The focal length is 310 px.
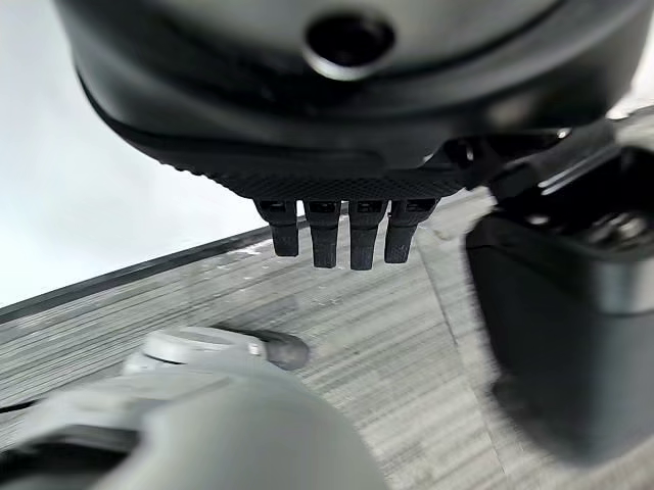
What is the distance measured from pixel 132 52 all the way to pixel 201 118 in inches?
0.40

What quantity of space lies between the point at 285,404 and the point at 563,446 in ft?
0.546

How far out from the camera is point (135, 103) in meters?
0.044

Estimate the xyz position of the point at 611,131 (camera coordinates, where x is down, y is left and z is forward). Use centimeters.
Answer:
(-2.0, -4.2, 4.9)

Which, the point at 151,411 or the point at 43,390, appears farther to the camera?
the point at 43,390

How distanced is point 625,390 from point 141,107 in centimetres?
11.2

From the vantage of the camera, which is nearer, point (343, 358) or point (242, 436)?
point (242, 436)

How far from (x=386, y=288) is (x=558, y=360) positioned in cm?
54.7

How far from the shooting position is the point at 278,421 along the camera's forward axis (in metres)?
0.182

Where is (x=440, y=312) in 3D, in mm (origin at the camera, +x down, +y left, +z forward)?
(116, -206, 646)

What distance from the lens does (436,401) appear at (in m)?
0.655

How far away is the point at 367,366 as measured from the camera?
61.2 cm

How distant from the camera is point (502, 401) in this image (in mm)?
71

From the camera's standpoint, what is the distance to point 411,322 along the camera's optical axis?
0.631 metres

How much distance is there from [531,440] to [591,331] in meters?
0.040

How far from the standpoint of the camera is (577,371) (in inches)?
2.86

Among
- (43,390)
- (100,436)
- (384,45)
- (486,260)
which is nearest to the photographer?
(384,45)

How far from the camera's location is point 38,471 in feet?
0.408

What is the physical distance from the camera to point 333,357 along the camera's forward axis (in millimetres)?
597

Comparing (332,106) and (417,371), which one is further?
(417,371)

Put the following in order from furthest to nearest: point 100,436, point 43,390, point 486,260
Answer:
point 43,390, point 100,436, point 486,260

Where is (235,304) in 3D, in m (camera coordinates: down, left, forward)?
(0.087, 0.195, 0.566)

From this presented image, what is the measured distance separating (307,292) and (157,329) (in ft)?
0.844
